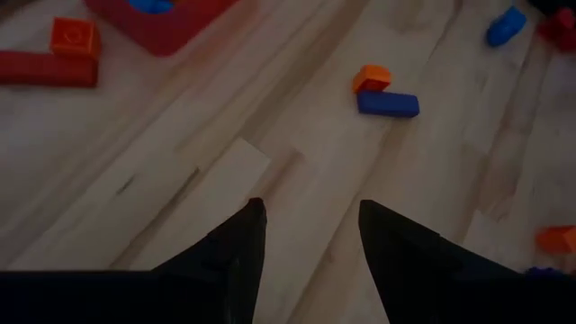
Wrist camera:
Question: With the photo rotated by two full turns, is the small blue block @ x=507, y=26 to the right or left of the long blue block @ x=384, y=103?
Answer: right

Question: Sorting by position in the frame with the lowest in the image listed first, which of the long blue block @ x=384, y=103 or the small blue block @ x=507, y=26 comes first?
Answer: the long blue block

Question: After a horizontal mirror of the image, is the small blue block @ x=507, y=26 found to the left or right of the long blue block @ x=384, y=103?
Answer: left

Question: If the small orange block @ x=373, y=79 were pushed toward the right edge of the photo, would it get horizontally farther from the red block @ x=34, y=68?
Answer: yes

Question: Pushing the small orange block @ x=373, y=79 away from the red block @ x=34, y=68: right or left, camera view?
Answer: right

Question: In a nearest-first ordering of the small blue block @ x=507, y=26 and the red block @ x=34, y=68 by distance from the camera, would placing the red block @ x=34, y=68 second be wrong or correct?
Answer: wrong

